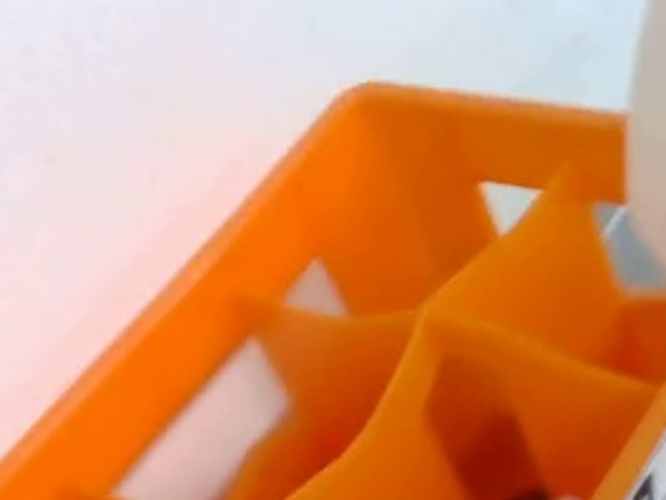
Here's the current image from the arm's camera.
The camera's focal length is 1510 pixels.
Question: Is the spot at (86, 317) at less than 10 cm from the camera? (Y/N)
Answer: N

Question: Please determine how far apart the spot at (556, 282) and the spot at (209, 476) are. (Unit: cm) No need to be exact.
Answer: roughly 10 cm

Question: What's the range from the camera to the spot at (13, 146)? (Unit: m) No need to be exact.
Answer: roughly 0.35 m

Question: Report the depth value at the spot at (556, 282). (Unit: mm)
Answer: roughly 354 mm

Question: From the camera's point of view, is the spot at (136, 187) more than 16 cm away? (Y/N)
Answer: Y

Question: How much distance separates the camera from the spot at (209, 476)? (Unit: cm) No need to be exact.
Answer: roughly 37 cm

